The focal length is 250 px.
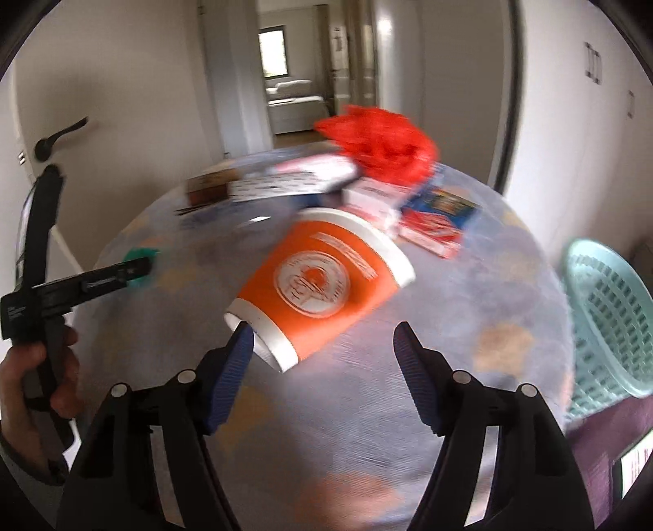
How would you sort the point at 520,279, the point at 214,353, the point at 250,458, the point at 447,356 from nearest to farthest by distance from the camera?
the point at 214,353 < the point at 250,458 < the point at 447,356 < the point at 520,279

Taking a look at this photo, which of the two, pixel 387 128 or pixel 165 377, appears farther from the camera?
pixel 387 128

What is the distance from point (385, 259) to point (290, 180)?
0.427 feet

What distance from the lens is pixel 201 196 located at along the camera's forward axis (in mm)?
281

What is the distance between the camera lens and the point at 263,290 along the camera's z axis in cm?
13.8

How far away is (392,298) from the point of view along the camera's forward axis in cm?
18.7

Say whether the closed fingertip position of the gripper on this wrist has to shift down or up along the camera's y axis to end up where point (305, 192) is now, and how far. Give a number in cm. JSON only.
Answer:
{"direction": "up", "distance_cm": 10.4}

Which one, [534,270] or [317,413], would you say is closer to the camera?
[317,413]

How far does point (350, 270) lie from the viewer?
0.15 meters

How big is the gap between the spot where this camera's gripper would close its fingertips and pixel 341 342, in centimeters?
4.0

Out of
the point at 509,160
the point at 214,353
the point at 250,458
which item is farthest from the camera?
the point at 509,160

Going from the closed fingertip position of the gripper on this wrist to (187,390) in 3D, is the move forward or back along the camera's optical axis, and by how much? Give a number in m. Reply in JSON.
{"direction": "back", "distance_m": 0.063}

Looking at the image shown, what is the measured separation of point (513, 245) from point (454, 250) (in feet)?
0.29

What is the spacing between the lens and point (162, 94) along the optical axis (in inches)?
22.90

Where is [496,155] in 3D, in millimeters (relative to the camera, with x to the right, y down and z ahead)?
(440, -283, 491)

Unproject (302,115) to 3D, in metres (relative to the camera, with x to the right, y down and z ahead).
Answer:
(-0.341, -2.197, 3.218)

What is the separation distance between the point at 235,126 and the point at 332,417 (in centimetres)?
240.3

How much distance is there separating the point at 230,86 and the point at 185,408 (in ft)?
7.89

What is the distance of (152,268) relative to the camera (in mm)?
236

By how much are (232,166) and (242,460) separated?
0.42 meters

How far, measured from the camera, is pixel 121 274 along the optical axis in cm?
15.0

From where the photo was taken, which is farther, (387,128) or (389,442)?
(387,128)

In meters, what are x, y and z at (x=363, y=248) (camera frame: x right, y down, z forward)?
(0.022, -0.010, 0.151)

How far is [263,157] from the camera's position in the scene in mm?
409

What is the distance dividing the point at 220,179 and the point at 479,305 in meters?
0.30

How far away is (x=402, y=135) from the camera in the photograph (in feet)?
0.65

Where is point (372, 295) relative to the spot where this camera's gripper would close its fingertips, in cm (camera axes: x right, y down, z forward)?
(2.6, -1.8, 1.9)
